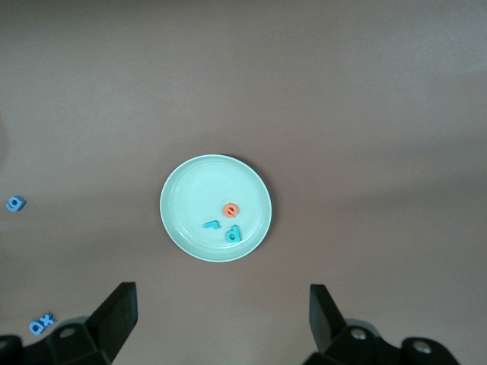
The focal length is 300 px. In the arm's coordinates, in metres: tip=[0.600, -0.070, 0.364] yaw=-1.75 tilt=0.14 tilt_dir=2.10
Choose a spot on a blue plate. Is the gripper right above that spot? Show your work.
Blue plate: at (210, 182)
Going straight down, the gripper lands at: (257, 177)
Offset right in the image ≈ -0.085 m
Offset up in the image ≈ -0.012 m
Image right, in the arm's axes = (cos(yaw), sin(yaw)) = (cos(-1.75), sin(-1.75)) = (-0.178, -0.984)
Image up, in the arm's axes = (-sin(yaw), cos(yaw)) = (0.984, -0.178)
Move = offset right × image right + offset up × image up = -0.085 × (-0.178, -0.984) + (-0.012) × (0.984, -0.178) = (0.003, 0.086) m
New position = tip + move = (0.600, -0.070) + (0.003, 0.086) = (0.603, 0.016) m
Distance to move = √(0.003² + 0.086²) = 0.086 m
Lined up (within 0.02 m)? 0.086 ≥ 0.02, so no
